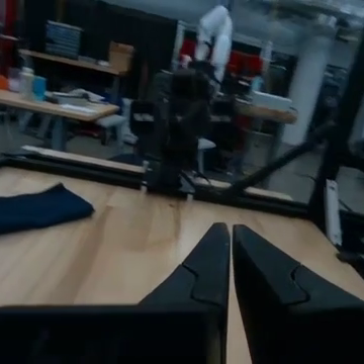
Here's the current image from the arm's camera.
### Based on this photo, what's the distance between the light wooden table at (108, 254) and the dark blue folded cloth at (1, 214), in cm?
roughly 17.6 cm

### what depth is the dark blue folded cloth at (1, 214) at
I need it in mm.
roughly 508 mm

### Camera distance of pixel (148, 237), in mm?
roughly 561 mm

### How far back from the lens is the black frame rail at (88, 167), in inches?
roughly 31.8 in

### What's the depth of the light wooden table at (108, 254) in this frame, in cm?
roughly 48.8 cm

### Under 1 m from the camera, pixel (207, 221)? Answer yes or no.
yes

